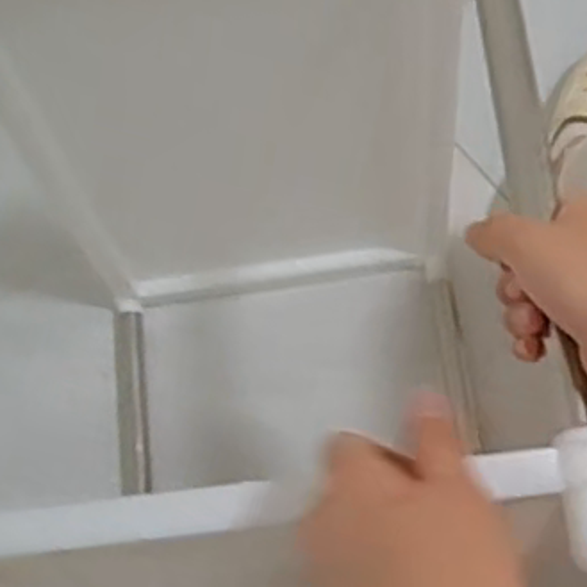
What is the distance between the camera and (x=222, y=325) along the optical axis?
90.4 cm

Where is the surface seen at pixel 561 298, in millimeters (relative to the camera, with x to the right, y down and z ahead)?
(103, 2, 389)

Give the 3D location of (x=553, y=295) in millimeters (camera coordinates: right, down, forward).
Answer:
(101, 1, 393)

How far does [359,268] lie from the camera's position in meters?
0.905

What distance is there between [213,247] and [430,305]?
0.634 feet

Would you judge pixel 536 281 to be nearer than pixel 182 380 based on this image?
Yes

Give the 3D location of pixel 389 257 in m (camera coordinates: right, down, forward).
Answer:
(0.085, -0.031, 0.897)

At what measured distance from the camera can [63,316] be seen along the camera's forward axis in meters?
0.923

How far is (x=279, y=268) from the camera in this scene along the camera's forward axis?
35.57 inches

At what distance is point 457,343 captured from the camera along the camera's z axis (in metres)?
0.873

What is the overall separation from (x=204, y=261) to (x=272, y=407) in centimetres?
13.8

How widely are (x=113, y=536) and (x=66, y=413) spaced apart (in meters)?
0.519

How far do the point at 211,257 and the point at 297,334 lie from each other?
3.91 inches

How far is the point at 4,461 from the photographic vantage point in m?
0.891

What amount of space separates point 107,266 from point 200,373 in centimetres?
12.0

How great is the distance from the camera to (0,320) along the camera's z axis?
2.962ft

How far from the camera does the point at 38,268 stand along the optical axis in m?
0.953

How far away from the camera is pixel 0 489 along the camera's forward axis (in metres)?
0.888

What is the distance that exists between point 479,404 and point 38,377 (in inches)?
14.94
